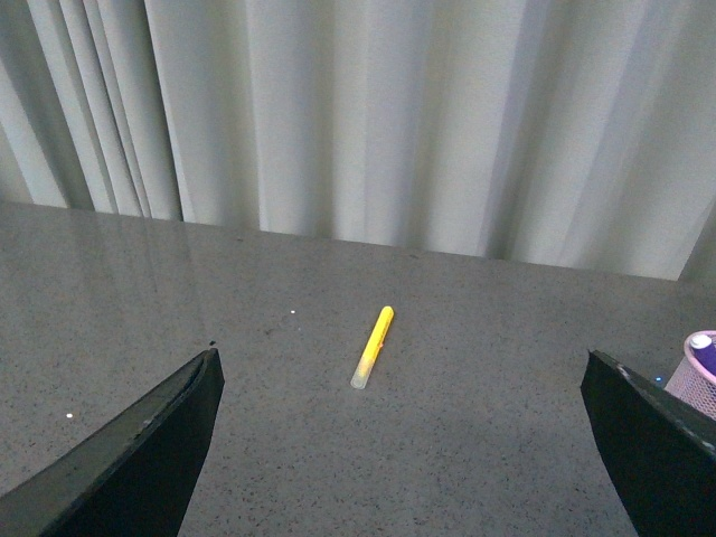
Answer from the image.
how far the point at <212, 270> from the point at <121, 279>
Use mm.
118 mm.
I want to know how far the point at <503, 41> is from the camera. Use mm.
523 mm.
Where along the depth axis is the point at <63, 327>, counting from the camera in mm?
513 mm.
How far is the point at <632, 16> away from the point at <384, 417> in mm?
516 mm.
